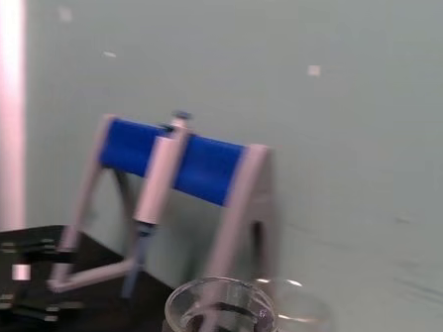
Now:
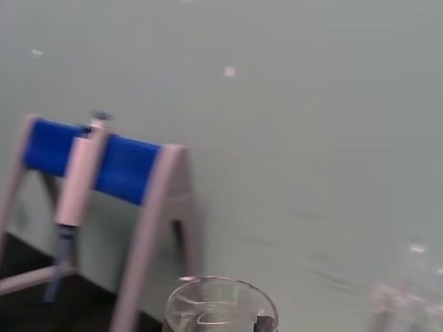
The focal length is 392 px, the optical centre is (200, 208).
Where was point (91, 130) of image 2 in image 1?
[173, 129]
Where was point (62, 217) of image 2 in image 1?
[142, 215]
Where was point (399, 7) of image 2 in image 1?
out of view
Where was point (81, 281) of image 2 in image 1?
[148, 279]
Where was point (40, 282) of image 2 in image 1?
[111, 278]
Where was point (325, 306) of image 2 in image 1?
[414, 317]
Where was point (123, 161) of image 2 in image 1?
[204, 160]
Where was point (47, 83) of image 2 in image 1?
[119, 84]
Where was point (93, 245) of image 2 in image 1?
[161, 243]
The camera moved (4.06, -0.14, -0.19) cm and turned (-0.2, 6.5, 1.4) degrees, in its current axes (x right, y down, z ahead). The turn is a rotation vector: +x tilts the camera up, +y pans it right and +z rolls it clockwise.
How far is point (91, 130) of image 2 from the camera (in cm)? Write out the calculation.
Match in image 1: (173, 129)
Lens distortion: small
With the camera's turn undone = (173, 129) rotated by (0.2, -6.5, -1.4) degrees = (126, 128)
Shift in x = 126 − 91 = 35 px
Pixels from centre = 126 − 200 = -74 px
Depth = (focal length × move right − pixels from centre × move ahead) ÷ shift = (392 × 4.06 − (-74) × (-0.19)) ÷ 35 = (1591.52 − 14.06) ÷ 35 = 1577.46 ÷ 35 = 45.1 cm
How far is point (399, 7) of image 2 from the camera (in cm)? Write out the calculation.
Match in image 1: out of view, so can't triangulate
Depth by eye ≈ 33.9 cm
